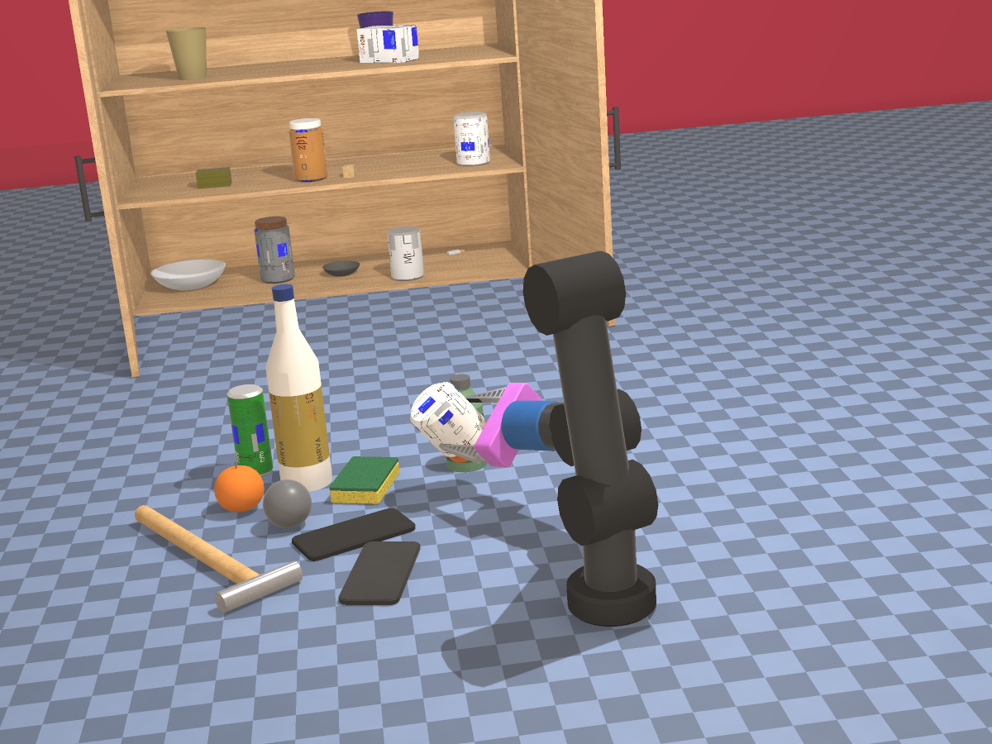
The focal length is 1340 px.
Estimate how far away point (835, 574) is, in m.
1.62
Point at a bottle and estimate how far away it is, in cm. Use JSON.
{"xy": [297, 399], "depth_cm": 191.2}
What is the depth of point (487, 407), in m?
2.24
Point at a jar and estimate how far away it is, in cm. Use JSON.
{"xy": [446, 417], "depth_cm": 183.0}
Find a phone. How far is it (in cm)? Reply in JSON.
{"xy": [379, 574], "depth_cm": 168.4}
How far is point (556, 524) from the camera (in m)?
1.80
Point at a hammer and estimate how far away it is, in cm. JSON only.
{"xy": [222, 563], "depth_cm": 171.1}
